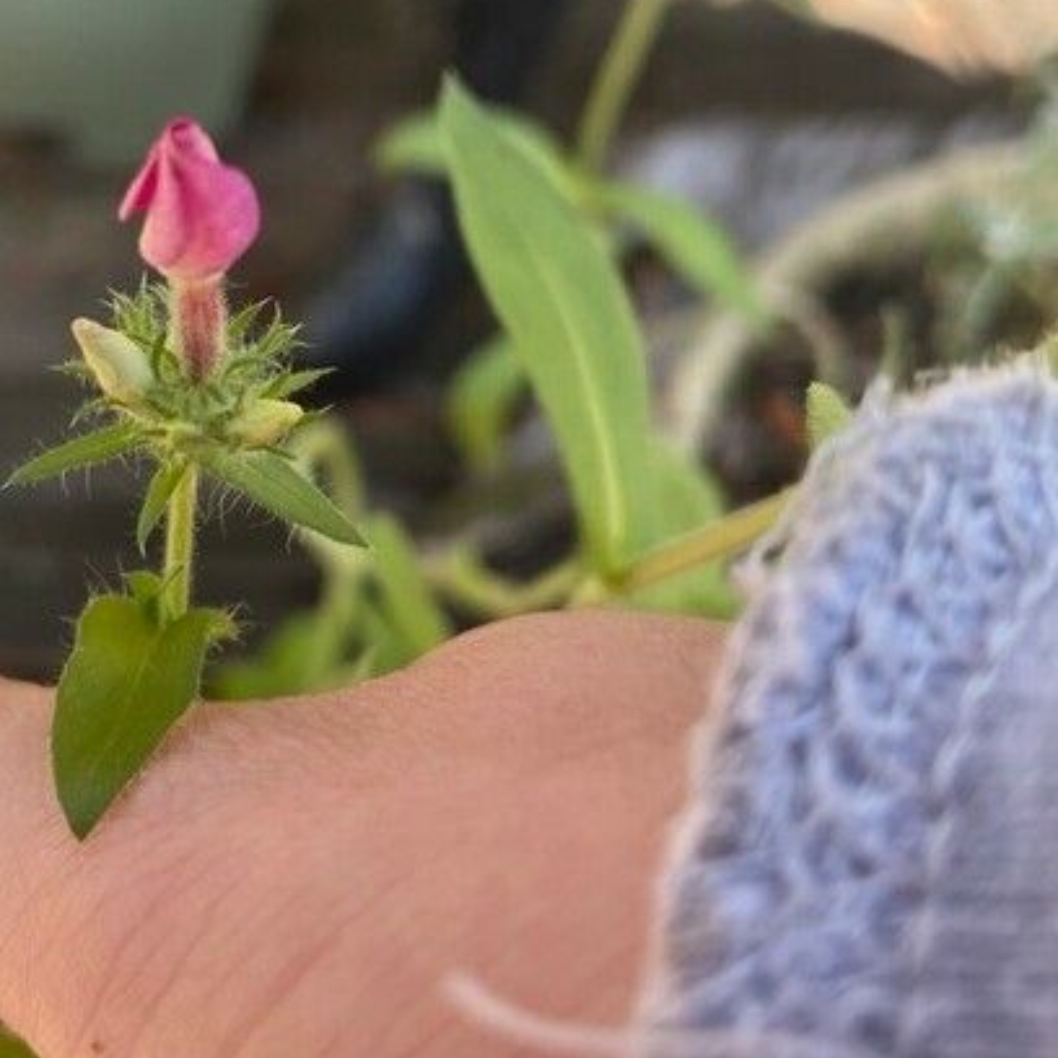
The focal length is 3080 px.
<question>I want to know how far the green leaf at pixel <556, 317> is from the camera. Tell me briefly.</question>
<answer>Roughly 38.3 centimeters from the viewpoint.</answer>
